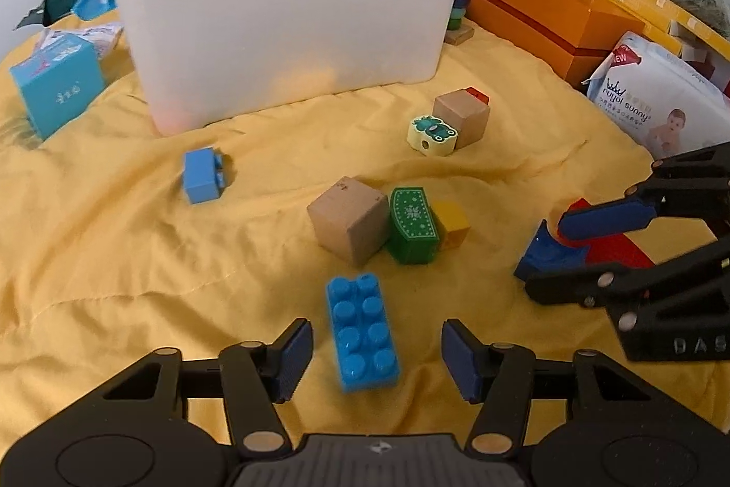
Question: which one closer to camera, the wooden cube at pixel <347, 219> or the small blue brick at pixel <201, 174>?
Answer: The wooden cube

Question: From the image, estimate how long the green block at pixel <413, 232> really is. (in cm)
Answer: Approximately 4.3 cm

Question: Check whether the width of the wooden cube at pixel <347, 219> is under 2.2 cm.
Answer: No

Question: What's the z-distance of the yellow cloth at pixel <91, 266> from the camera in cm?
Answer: Approximately 17.5 cm

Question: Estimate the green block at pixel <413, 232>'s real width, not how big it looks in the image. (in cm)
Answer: Approximately 2.4 cm

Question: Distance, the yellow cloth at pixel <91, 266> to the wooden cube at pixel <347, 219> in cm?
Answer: Approximately 15.0 cm

